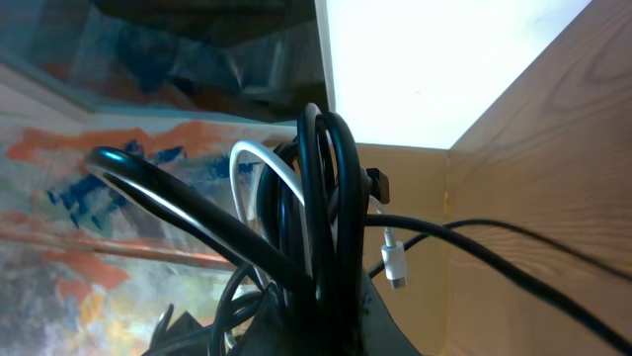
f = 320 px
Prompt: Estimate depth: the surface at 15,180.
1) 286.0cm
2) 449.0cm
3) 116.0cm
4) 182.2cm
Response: 3

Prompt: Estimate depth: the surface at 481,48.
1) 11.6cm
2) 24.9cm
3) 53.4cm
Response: 3

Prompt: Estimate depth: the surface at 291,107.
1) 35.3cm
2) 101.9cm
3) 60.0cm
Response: 2

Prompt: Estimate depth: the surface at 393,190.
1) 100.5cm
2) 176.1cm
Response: 1

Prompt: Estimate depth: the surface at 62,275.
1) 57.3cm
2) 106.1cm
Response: 2

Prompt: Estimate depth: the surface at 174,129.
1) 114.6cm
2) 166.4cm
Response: 1

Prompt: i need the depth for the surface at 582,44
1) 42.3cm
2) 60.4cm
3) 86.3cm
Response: 1

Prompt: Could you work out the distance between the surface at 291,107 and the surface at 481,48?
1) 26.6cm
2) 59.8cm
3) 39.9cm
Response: 2

